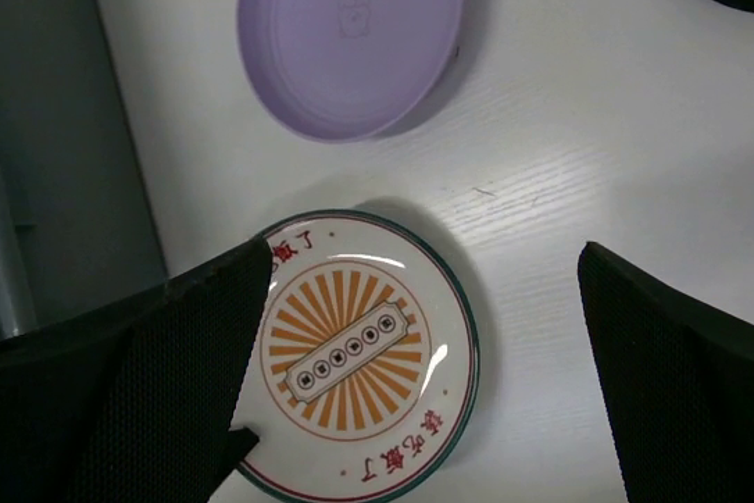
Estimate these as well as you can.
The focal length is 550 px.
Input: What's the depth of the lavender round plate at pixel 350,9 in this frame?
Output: 408 millimeters
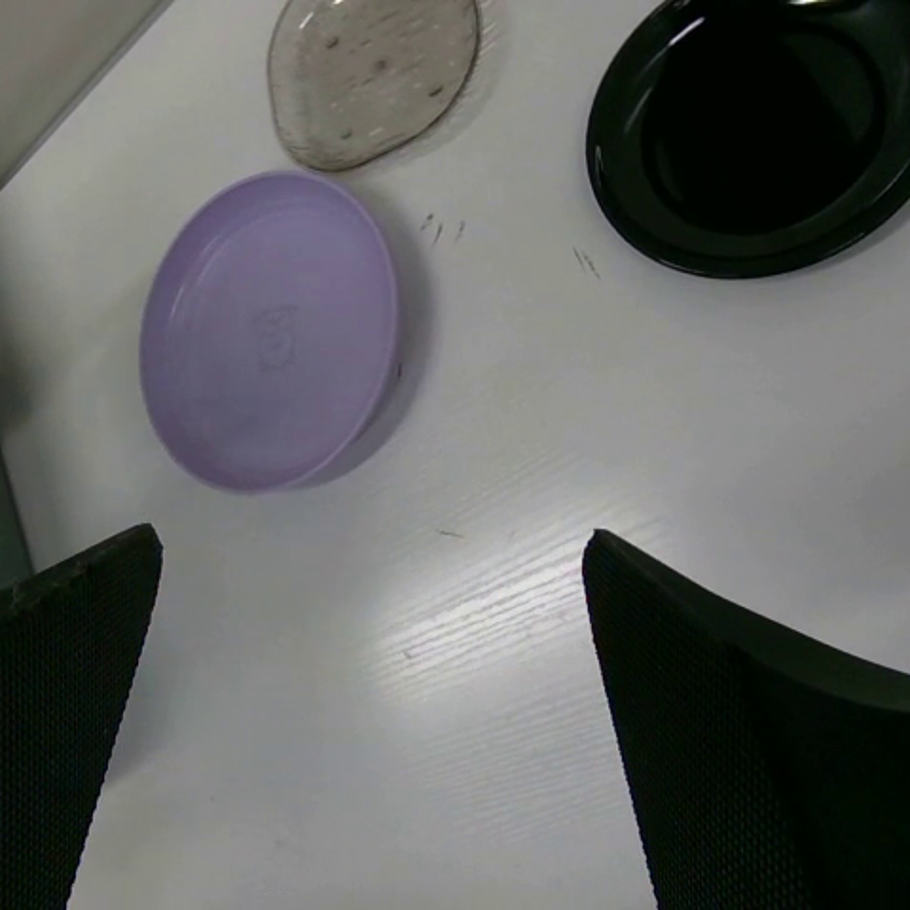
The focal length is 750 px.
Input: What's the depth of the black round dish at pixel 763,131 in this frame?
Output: 336 millimeters
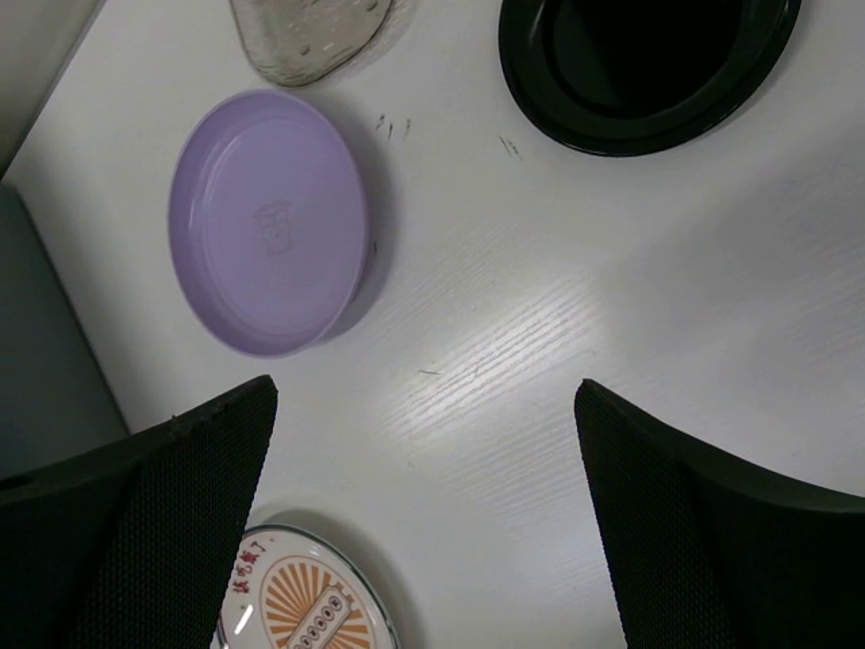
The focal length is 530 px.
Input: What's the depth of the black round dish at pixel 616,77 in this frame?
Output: 290 millimeters
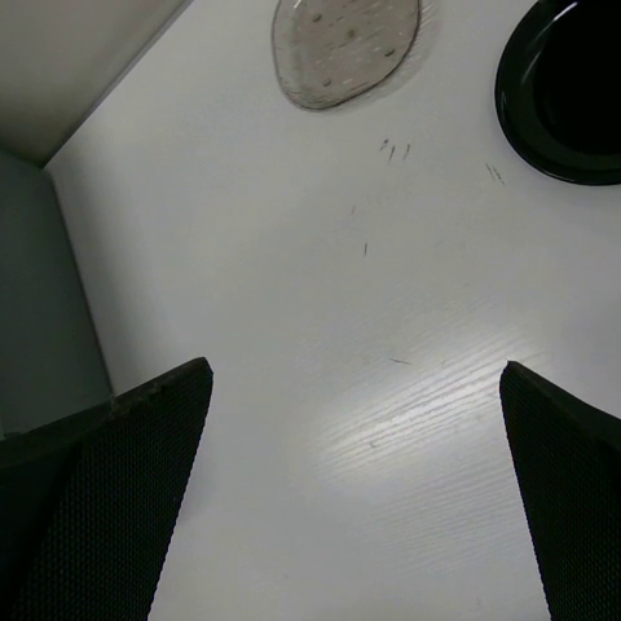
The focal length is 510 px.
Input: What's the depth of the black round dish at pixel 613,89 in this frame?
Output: 330 millimeters
